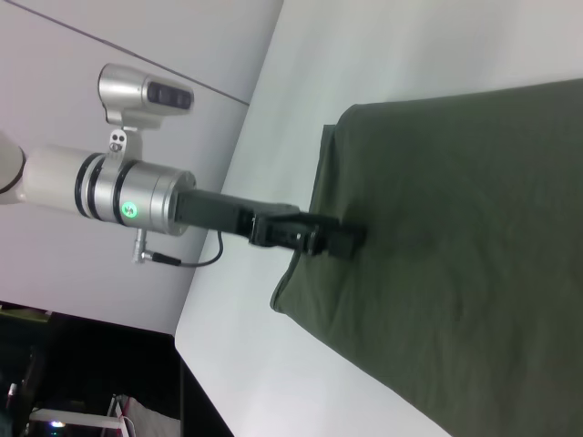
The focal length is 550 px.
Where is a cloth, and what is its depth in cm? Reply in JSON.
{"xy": [456, 307], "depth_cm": 37.1}
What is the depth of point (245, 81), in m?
0.912
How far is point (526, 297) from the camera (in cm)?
32.5
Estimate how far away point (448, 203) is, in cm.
40.6
